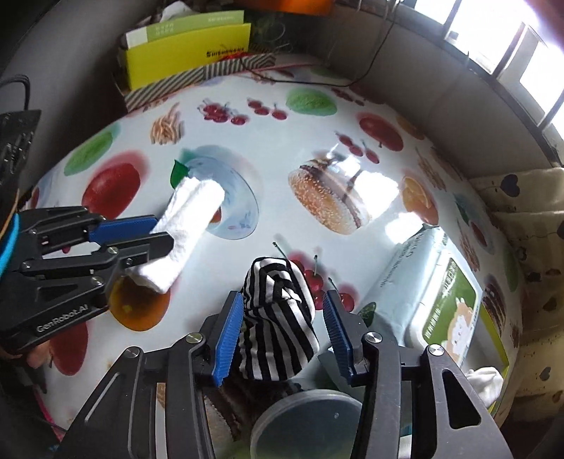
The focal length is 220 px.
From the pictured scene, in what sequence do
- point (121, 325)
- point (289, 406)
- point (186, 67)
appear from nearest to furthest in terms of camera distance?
point (289, 406) < point (121, 325) < point (186, 67)

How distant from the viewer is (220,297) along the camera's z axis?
15.9 centimetres

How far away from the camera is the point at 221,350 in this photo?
0.242ft

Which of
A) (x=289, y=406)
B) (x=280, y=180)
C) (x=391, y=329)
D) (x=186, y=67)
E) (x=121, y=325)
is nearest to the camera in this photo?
(x=289, y=406)

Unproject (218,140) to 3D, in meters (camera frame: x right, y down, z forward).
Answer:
(-0.074, -0.116, 0.228)

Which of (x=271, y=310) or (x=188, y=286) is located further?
(x=188, y=286)

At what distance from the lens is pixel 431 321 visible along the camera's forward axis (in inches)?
4.06

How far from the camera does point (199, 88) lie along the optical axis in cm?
27.2

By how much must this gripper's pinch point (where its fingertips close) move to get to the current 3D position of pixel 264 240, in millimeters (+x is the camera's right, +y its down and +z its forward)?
(-15, -36, 55)

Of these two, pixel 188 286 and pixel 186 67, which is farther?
pixel 186 67

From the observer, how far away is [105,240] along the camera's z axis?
12.0 cm

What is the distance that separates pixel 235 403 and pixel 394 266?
0.17m

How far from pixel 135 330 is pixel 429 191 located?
1.265 ft

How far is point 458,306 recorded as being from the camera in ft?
0.37

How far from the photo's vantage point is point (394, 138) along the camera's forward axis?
0.30 meters

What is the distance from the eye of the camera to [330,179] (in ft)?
0.74

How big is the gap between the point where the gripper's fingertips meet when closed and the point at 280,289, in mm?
7

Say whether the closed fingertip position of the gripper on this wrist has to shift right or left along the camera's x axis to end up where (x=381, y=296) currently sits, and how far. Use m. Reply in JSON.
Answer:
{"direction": "right", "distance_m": 0.069}

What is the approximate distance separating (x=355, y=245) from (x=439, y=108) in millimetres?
418

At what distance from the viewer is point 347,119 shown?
0.29m

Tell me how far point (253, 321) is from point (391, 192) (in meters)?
0.22

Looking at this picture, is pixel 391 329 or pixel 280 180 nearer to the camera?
pixel 391 329

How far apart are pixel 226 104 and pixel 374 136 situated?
0.744 ft

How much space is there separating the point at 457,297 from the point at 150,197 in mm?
281

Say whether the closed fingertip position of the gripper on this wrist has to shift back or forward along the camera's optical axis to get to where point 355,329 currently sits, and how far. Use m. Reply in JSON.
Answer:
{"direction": "back", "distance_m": 0.048}

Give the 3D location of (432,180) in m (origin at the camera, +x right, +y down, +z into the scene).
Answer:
(0.237, -0.094, 0.272)

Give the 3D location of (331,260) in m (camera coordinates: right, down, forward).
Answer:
(0.044, 0.018, 0.187)
